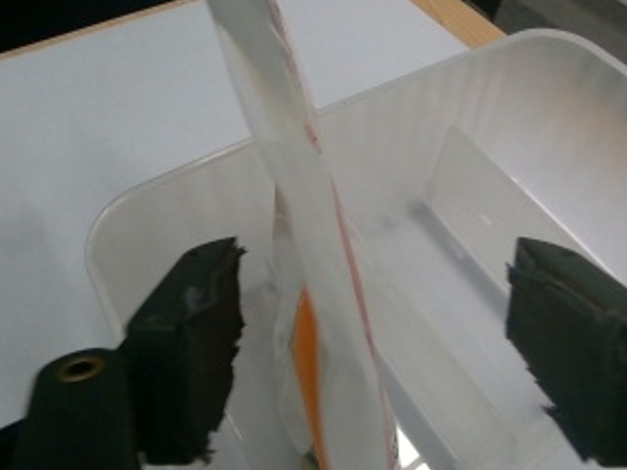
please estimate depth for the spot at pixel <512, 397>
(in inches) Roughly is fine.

9 in

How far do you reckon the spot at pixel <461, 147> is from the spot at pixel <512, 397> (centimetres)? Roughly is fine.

12 cm

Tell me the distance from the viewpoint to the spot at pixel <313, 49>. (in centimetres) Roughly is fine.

36 cm

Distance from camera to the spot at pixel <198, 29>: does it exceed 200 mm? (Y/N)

Y

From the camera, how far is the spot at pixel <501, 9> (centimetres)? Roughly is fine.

145 cm

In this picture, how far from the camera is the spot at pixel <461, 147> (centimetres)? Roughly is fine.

23 cm

